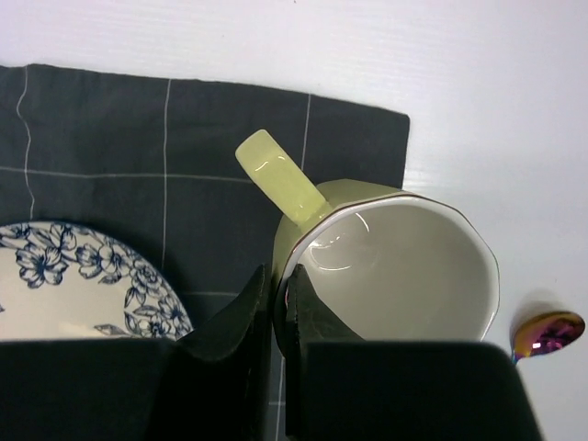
1. What's the straight distance from the spot at column 117, row 126 over to the mug @ column 394, row 266 (m)? Just the number.
0.207
2. Tell me the distance from the viewpoint to the mug @ column 394, row 266. (Unit: m) Just the number.
0.191
3. Give me the range from the camera to the spot at column 254, row 299. (Unit: m) Just the number.
0.103
